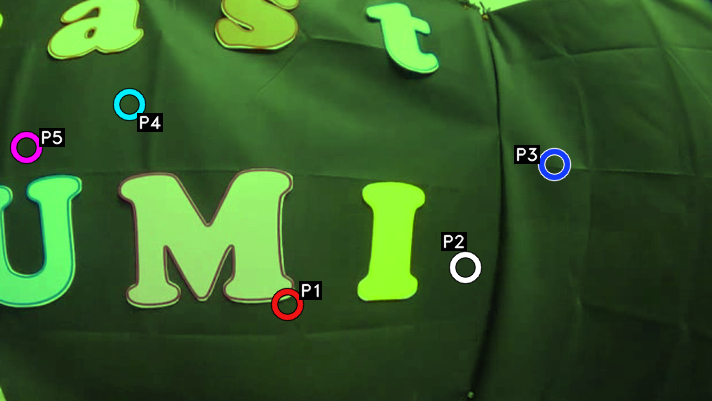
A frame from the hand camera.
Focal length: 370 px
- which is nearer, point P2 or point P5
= point P5
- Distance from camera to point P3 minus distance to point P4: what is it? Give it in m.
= 0.247
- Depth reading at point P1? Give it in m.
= 0.769
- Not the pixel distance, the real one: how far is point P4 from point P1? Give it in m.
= 0.610
